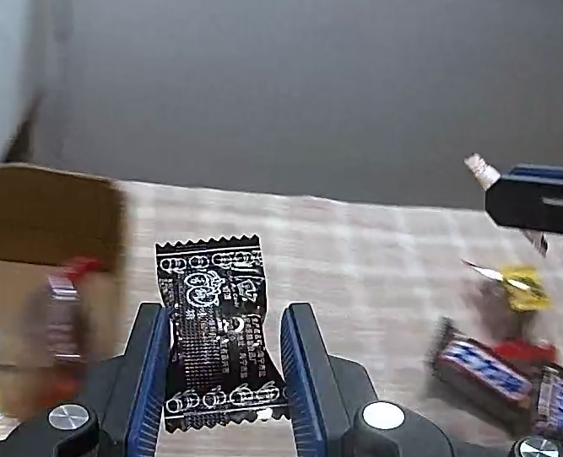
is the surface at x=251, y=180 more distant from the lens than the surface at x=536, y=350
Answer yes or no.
yes
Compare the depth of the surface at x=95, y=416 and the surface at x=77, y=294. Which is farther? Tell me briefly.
The surface at x=77, y=294 is further away.
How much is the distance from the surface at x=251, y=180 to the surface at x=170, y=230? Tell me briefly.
Roughly 54.6 cm in a straight line.
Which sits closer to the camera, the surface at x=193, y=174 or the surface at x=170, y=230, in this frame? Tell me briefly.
It looks like the surface at x=170, y=230 is nearer.
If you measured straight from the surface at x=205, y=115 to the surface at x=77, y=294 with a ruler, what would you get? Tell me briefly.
roughly 60.3 cm
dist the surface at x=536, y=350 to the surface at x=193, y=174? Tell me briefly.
Somewhere around 65.8 cm.
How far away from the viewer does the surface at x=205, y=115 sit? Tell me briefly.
79.1 cm.
